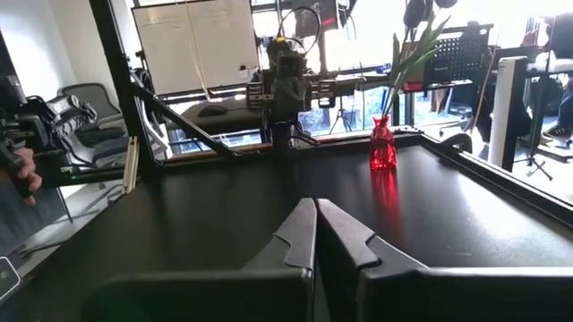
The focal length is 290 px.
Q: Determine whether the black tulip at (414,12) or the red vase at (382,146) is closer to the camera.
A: The black tulip
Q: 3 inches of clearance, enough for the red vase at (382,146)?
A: Yes
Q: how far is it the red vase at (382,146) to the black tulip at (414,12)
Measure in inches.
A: 10.0 inches
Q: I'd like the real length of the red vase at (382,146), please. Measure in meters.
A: 0.111 meters
